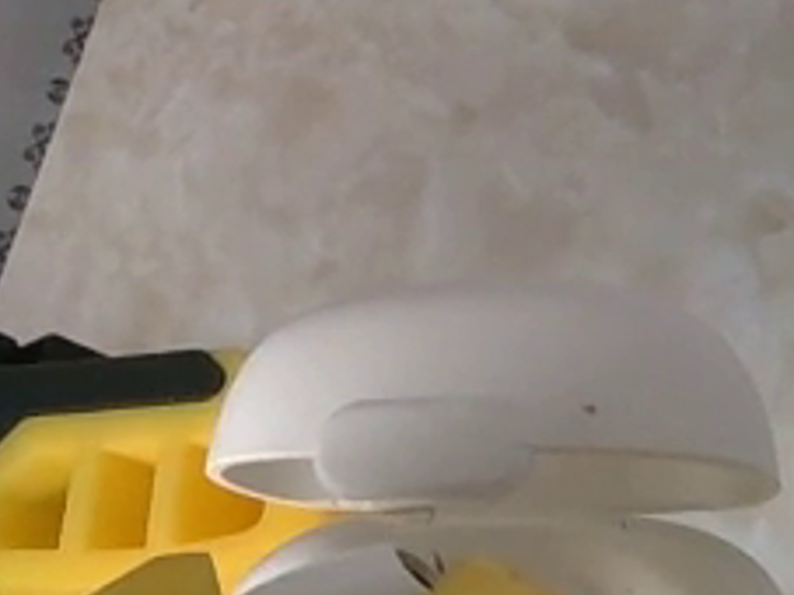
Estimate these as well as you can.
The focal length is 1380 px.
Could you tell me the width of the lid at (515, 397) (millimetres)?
In reality, the lid at (515, 397) is 16 millimetres wide.
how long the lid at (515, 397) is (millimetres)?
The true length of the lid at (515, 397), not its pixel size, is 42 millimetres.
